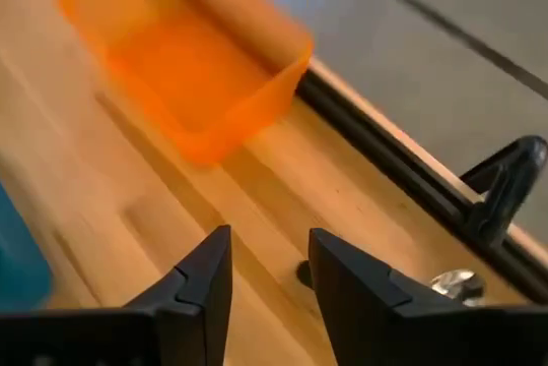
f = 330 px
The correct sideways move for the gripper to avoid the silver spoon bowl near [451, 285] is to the left.
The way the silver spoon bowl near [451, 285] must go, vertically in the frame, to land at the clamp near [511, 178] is up.
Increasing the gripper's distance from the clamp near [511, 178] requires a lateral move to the left.
